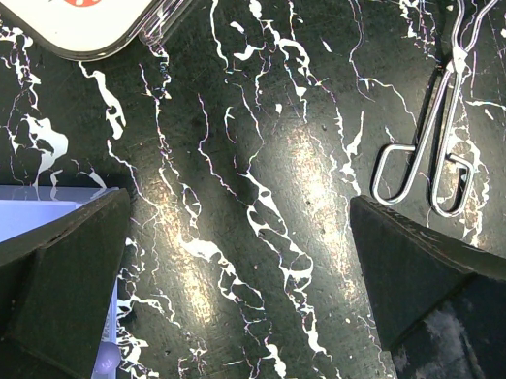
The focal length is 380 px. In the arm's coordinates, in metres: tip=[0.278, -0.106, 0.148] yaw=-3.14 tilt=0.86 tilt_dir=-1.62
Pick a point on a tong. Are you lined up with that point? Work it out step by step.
Tong: at (455, 66)
Going straight down, the gripper lands at: (232, 178)
Gap right in the image ≈ 0.166 m
Gap up in the image ≈ 0.087 m
Image right, in the arm's axes = (cos(yaw), sin(yaw)) = (cos(-3.14), sin(-3.14)) = (-1.000, -0.002)
Image up, in the arm's axes = (-sin(yaw), cos(yaw)) = (0.002, -1.000)
Move = gap right × image right + gap up × image up = 0.166 × (-1.000, -0.002) + 0.087 × (0.002, -1.000) = (-0.166, -0.087) m
Target = tip + move = (0.278, -0.106) + (-0.166, -0.087) = (0.112, -0.193) m
Distance to move = √((-0.166)² + (-0.087)²) = 0.187 m
Lined up (within 0.02 m)? 0.187 ≥ 0.02, so no
